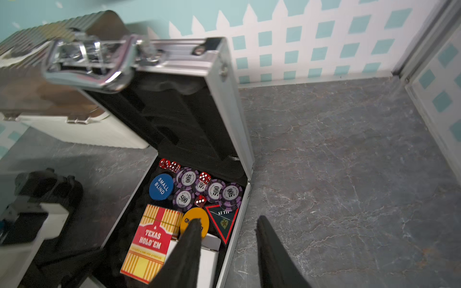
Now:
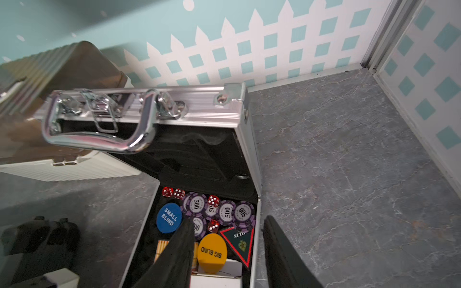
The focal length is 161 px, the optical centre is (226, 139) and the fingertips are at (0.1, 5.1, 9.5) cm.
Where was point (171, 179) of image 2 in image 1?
[168, 150]
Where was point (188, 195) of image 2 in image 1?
[183, 169]
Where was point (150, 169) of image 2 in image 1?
[150, 137]
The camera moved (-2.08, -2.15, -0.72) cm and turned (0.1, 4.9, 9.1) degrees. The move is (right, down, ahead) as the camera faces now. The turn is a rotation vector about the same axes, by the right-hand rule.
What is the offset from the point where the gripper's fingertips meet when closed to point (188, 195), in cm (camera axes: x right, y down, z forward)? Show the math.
Same point in image 1: (183, 169)
Lens distortion: small, but non-square pixels can throw off triangulation
Depth by eye ≈ 30.4 cm
Right of the camera ≈ -7.1 cm
Down from the camera ≈ 9.7 cm
Offset = (right, down, depth) − fingertips = (-7.1, 9.7, 30.4) − (0.1, 5.1, 9.5) = (-7.2, 4.6, 20.9) cm
Between the fingers? no
